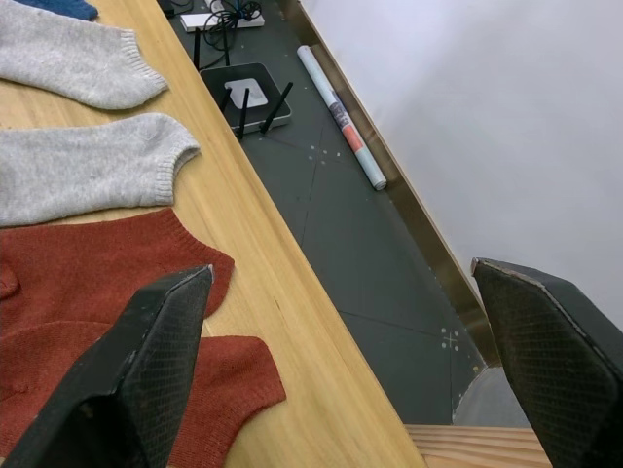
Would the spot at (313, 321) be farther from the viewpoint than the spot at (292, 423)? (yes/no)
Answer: Yes
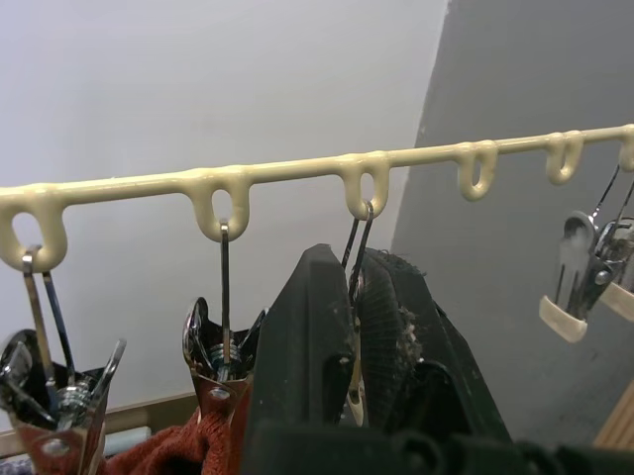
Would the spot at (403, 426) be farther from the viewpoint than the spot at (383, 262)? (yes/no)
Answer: No
